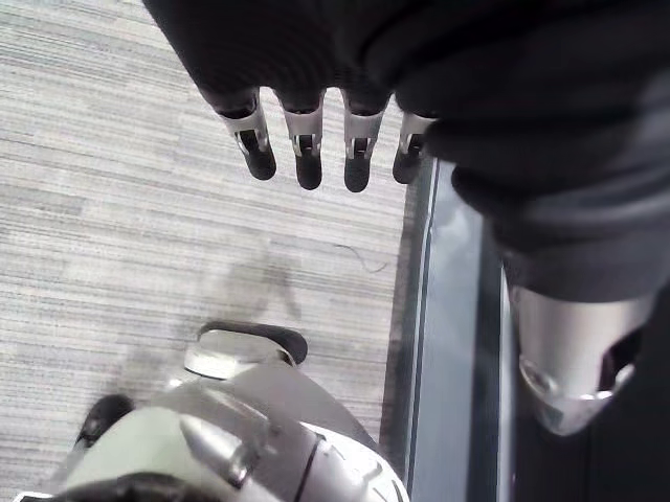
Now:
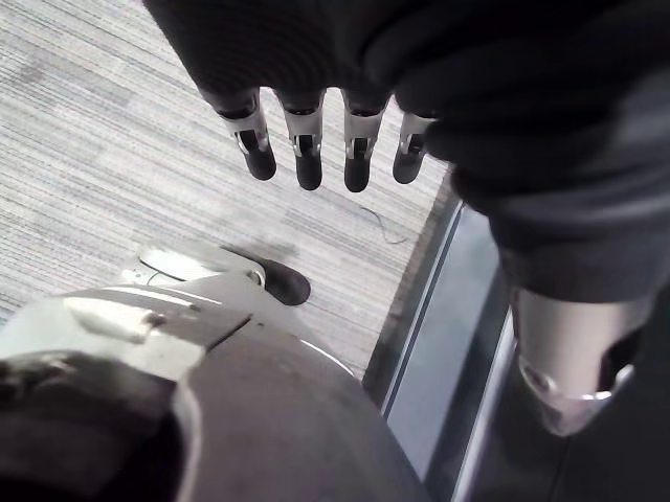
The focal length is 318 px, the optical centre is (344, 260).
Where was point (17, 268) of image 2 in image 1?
[13, 404]
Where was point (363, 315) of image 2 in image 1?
[366, 350]
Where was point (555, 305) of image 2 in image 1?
on the gripper
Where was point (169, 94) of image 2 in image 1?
[119, 191]
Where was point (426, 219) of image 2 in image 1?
[400, 239]
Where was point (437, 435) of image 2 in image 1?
[467, 454]
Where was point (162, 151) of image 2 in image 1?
[127, 247]
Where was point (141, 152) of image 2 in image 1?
[107, 254]
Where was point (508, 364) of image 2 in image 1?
[515, 364]
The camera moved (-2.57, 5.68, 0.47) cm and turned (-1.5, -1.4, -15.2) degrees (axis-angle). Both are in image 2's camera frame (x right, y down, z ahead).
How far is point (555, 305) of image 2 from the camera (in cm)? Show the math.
Match in image 1: it moves with the camera, so can't triangulate
Depth: about 7.0 cm
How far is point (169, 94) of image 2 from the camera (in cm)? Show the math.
Match in image 1: (119, 191)
Lens distortion: small
With the camera's turn undone = (119, 191) rotated by (1.5, 1.4, 15.2) degrees = (155, 128)
Shift in y = 128 - 94 = 34 px
Pixels from centre = 128 - 260 = -132 px
Depth = (focal length * move down - pixels from centre * move ahead) / shift = (318 * 5.68 - (-132) * 0.47) / 34 = (1806.24 - (-62.04)) / 34 = 1868.28 / 34 = 54.9 cm
